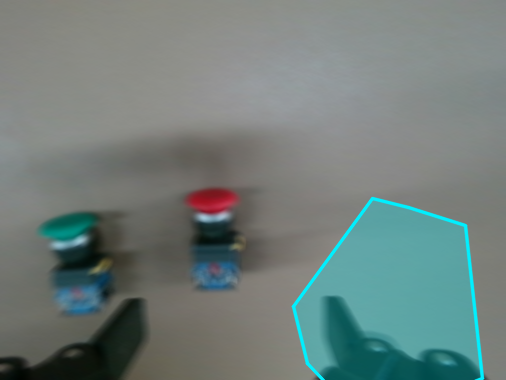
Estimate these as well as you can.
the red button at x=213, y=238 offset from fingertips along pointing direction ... 8 cm
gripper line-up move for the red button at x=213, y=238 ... 2 cm left; 1 cm up
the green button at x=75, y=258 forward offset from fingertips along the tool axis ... 8 cm
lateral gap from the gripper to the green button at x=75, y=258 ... 13 cm left
